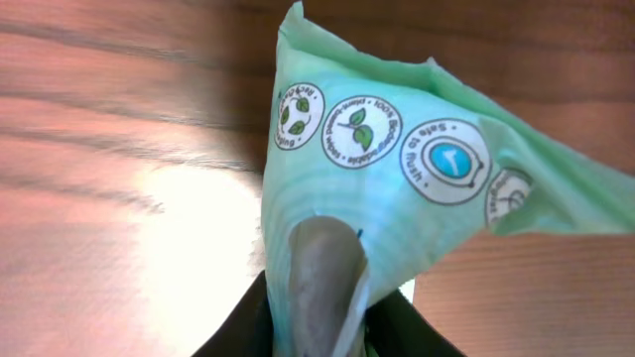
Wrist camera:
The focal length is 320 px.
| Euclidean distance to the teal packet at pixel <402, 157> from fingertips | 4.8 cm. |
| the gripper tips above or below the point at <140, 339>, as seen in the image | Above. |
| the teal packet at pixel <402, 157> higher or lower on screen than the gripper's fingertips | Higher. |
